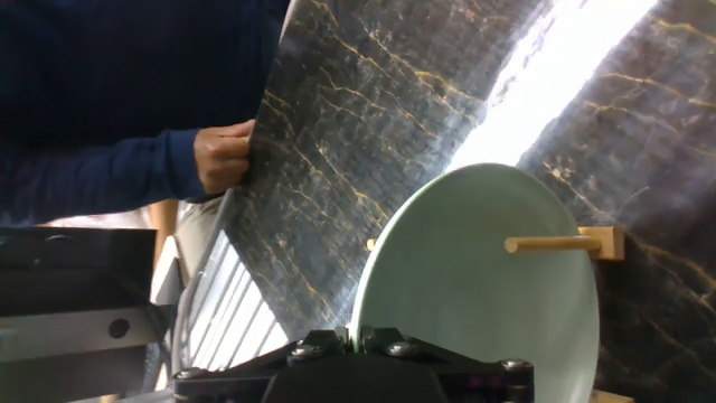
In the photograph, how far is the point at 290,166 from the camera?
65.8 cm

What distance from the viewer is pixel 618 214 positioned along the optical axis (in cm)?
35.6

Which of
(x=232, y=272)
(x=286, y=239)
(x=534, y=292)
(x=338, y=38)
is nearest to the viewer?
(x=534, y=292)

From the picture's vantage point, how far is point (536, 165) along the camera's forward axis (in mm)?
402

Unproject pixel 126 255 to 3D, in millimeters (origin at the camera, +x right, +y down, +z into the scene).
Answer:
(-503, 127, 1090)

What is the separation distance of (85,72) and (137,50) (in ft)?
0.242

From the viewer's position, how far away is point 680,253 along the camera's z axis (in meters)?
0.327

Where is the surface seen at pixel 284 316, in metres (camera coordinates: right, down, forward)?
(-0.102, 0.158, 0.670)

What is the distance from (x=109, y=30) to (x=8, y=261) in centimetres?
53.0

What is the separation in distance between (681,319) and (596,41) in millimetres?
198

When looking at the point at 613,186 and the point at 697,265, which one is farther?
the point at 613,186

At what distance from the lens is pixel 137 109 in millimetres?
753

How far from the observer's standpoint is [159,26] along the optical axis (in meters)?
0.724

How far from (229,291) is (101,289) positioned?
0.410 meters

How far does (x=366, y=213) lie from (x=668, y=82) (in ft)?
1.009

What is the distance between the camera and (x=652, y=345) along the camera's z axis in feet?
1.112

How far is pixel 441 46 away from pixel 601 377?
30.7 cm

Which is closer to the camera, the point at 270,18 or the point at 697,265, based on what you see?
the point at 697,265

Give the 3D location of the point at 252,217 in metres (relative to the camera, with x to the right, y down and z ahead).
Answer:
(-0.157, 0.030, 0.729)

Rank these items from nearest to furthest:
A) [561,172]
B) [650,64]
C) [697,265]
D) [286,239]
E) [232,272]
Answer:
[697,265]
[650,64]
[561,172]
[286,239]
[232,272]

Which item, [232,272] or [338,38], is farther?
[232,272]

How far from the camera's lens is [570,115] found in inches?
15.05

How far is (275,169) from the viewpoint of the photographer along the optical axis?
2.239 feet
